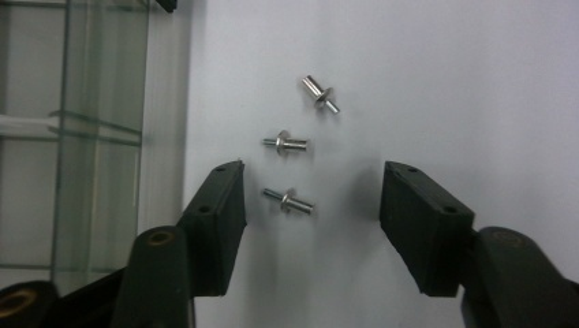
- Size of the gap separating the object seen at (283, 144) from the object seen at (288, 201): 1.3 cm
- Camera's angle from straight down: 1°
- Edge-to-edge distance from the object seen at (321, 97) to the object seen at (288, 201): 3.0 cm
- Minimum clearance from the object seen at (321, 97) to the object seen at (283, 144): 1.3 cm
